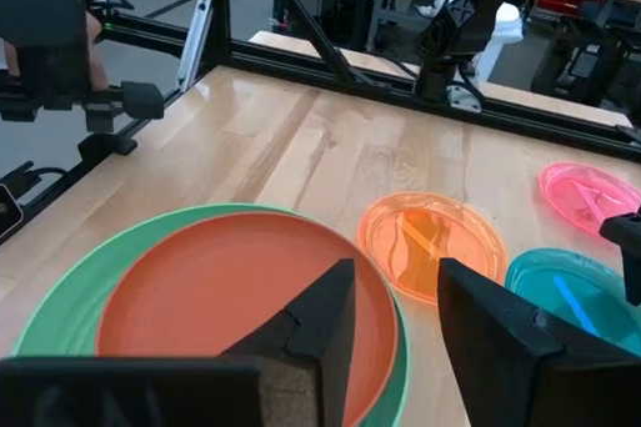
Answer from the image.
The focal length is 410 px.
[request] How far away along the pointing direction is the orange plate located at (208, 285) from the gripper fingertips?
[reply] 6.7 inches
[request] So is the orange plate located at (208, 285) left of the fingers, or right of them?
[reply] Left
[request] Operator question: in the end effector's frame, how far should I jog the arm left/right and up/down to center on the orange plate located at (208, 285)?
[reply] 4.9 inches to the left, 4.4 inches down
